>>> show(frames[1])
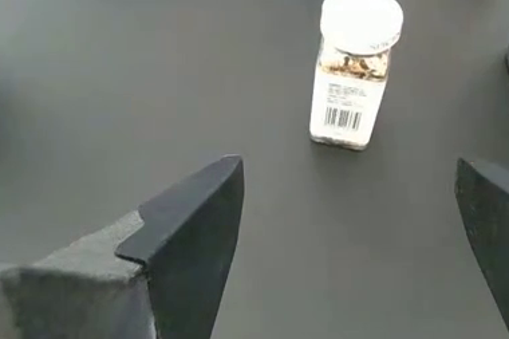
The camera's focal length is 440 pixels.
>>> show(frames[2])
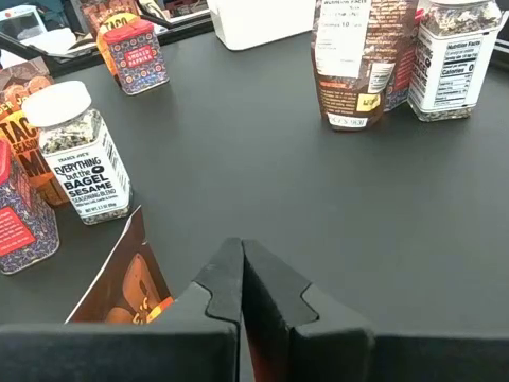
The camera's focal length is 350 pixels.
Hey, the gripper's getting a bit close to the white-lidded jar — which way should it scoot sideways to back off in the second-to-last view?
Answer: left
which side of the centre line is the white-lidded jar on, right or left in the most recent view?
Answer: left
